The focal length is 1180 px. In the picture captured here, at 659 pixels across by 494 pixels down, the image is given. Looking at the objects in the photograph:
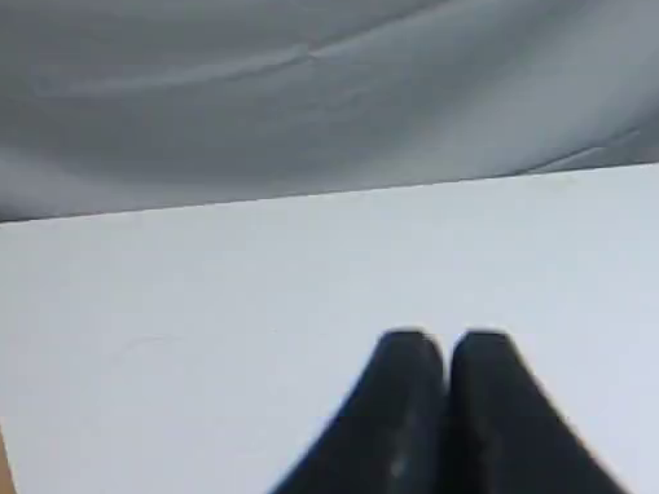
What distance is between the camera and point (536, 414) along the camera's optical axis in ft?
0.318

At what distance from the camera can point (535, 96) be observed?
3.910ft

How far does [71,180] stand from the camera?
1227 millimetres

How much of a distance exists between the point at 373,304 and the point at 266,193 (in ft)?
2.204

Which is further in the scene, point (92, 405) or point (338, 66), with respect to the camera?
point (338, 66)

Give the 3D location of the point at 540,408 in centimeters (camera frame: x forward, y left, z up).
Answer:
(9.9, -1.8, -1.3)

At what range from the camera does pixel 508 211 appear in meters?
0.673

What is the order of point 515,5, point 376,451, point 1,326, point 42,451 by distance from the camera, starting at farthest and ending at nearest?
point 515,5, point 1,326, point 42,451, point 376,451

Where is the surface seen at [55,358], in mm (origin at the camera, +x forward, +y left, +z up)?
(586, 129, -52)

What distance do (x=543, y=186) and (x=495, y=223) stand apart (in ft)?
0.187

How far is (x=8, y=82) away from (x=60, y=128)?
6.7 centimetres

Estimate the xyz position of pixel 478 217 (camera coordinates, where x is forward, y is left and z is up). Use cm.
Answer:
(67.0, -8.5, 1.6)

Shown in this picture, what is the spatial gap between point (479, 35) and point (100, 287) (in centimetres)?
61.5

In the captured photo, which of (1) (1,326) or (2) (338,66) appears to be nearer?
(1) (1,326)

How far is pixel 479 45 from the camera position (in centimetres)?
115.6

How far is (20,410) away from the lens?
1.808ft

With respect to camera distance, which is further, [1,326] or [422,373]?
[1,326]

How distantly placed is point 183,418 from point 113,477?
0.142 ft

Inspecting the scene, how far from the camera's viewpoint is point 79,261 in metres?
0.676

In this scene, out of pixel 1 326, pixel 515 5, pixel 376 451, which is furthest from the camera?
pixel 515 5

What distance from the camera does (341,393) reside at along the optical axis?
0.532 meters

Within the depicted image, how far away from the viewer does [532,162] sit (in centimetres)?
124.2

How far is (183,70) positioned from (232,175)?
0.431 feet
